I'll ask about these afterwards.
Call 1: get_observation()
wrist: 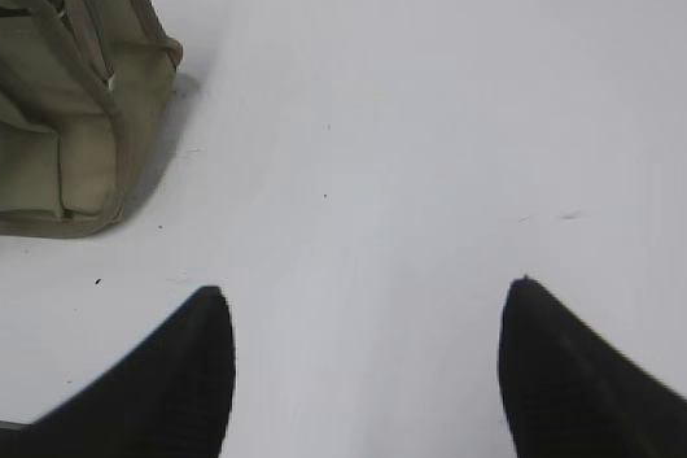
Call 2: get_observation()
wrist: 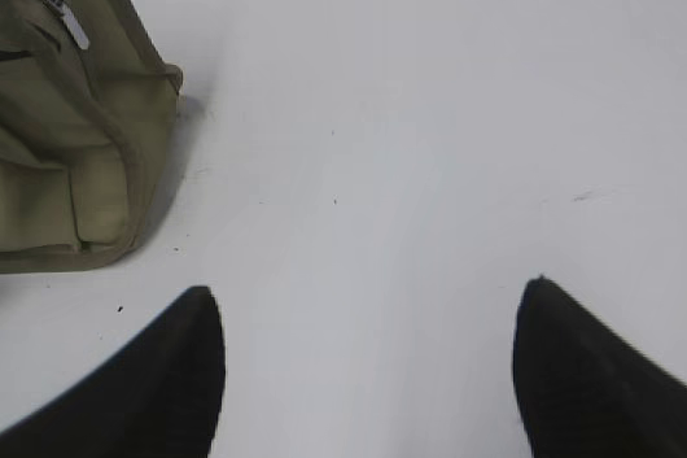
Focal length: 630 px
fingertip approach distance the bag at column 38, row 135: 22 centimeters
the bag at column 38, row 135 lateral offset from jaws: 17 centimeters to the left
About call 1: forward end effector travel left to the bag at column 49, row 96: 22 centimeters
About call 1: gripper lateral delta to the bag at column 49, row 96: 16 centimeters to the left
